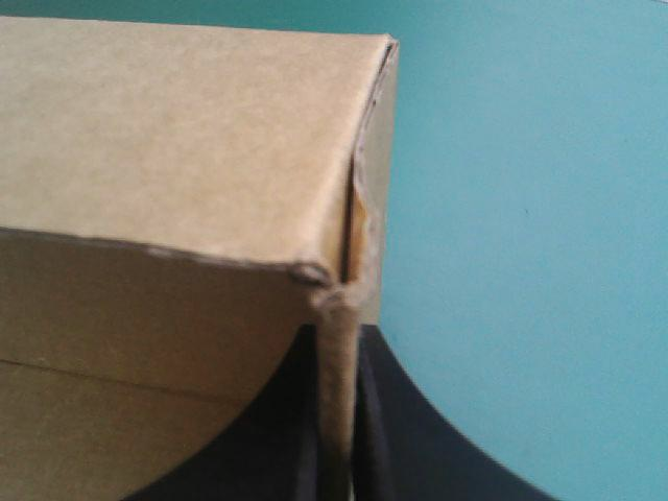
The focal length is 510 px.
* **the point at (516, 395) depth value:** 29.4 centimeters
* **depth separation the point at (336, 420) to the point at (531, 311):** 22.0 centimeters
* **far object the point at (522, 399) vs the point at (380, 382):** The point at (522, 399)
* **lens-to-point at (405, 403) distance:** 8.5 centimeters
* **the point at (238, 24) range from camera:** 42.7 centimeters
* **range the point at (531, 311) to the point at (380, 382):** 24.8 centimeters
